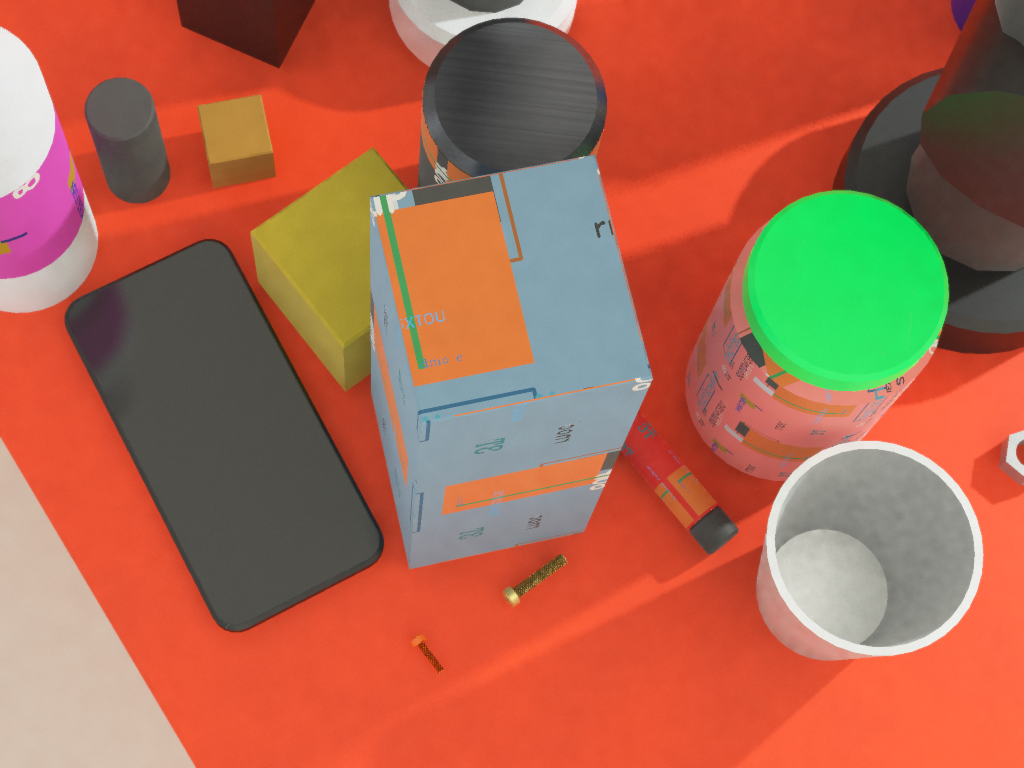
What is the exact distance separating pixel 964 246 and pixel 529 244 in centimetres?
25.0

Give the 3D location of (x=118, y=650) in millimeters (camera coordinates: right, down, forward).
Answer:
(-319, 216, 1631)

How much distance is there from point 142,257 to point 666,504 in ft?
0.767

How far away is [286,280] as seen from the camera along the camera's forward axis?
0.760m

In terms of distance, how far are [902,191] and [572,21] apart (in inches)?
6.32

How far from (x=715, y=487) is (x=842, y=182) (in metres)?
0.134

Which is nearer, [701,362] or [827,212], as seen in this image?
[827,212]

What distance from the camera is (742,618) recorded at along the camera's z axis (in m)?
0.788

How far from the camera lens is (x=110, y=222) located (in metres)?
0.818

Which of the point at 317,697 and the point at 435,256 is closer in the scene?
the point at 435,256

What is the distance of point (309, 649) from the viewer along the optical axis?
773mm

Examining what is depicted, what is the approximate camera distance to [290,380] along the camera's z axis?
0.795 meters

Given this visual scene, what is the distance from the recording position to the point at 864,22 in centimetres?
86.7

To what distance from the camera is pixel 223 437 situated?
787mm

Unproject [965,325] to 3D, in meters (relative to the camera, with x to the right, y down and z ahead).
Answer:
(0.179, -0.023, 0.795)

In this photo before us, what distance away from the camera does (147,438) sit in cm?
78.5

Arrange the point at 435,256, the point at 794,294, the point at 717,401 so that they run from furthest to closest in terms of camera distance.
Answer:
the point at 717,401 > the point at 794,294 > the point at 435,256
